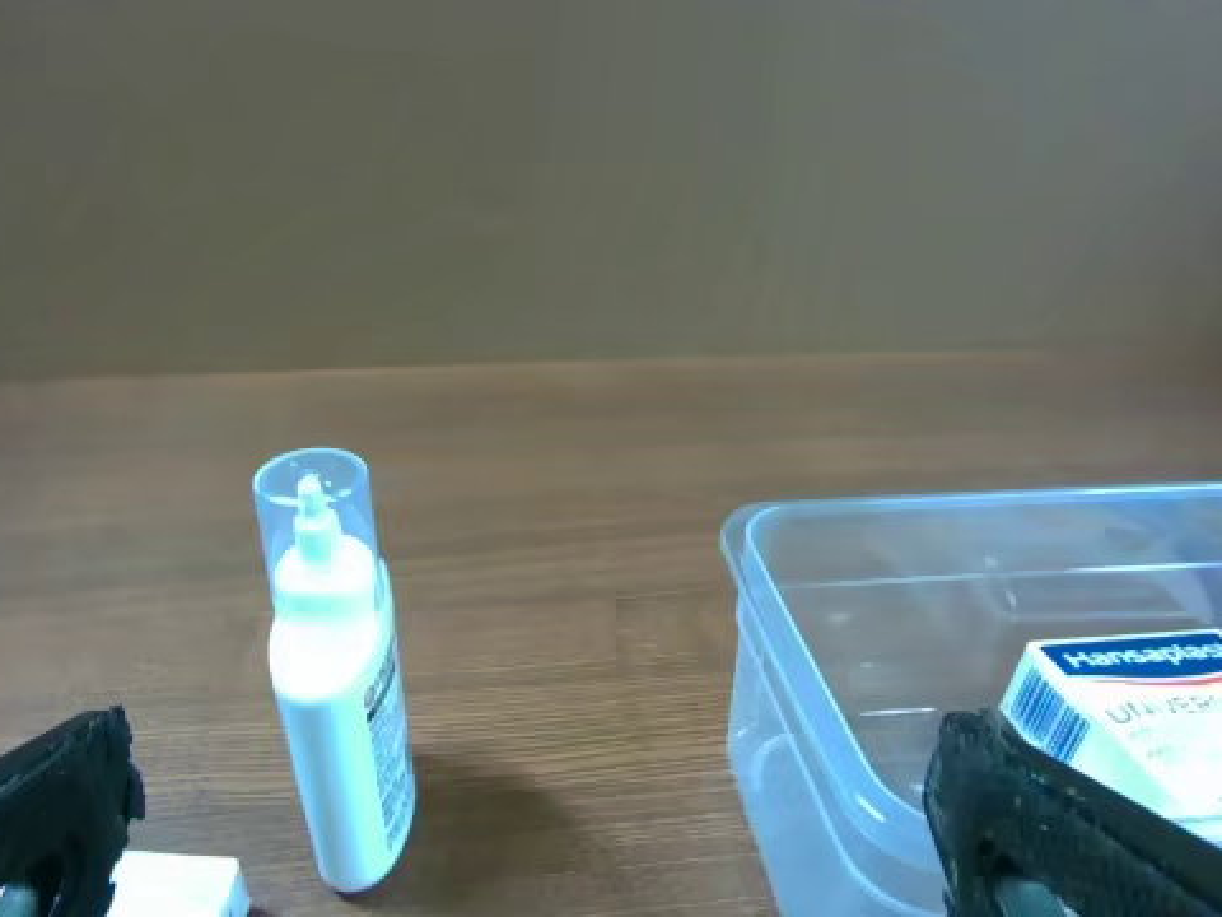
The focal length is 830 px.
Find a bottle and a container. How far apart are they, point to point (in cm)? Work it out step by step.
Bottle: pixel (334, 640), depth ~ 20.5 cm
Container: pixel (899, 587), depth ~ 28.0 cm
Offset across the image ~ 17.4 cm
Depth offset = 28.0 - 20.5 = 7.5 cm
Straight-line distance = sqrt(offset across the image**2 + depth offset**2) = sqrt(17.4**2 + 7.5**2) = 18.9 cm
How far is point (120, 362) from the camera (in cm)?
58.7
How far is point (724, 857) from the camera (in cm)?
27.0
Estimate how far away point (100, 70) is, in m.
0.489
